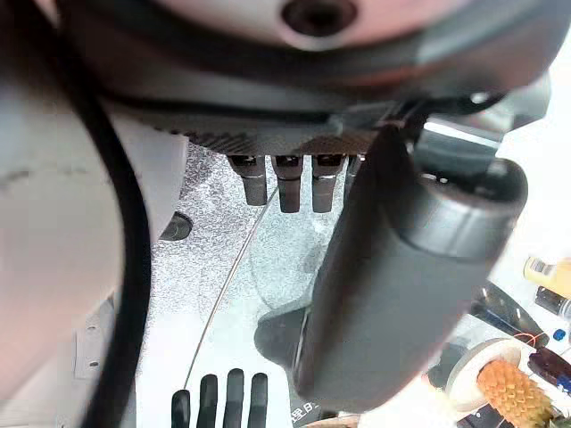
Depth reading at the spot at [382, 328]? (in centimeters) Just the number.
6.3
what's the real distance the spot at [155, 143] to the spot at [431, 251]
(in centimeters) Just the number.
8.2
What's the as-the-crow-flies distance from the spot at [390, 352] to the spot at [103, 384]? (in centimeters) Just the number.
7.5
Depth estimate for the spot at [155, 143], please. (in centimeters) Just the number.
8.3
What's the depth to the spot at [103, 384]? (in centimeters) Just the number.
7.1
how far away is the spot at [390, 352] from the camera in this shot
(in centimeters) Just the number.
6.7
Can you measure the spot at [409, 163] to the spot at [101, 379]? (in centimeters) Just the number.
9.3
